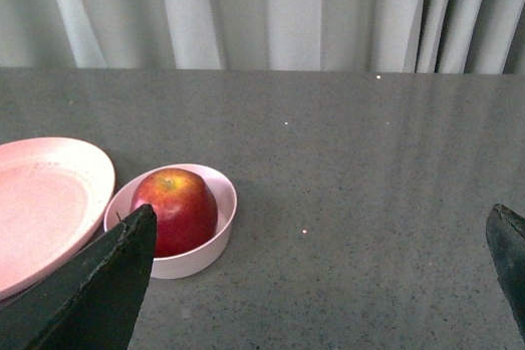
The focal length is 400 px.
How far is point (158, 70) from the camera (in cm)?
73.5
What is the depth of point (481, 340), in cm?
31.0
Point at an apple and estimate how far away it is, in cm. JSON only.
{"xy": [180, 197], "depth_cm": 34.8}
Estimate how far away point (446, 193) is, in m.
0.45
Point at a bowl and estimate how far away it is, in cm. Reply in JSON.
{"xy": [180, 266], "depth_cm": 34.9}
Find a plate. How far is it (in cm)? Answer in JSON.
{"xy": [39, 192], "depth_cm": 44.9}
